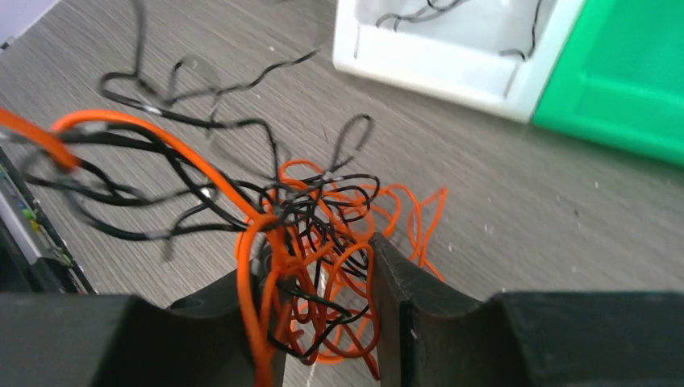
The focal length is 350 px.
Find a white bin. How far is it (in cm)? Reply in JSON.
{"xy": [440, 58], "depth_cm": 19.0}
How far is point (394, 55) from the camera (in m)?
0.201
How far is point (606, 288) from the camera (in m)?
0.171
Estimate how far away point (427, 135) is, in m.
0.221
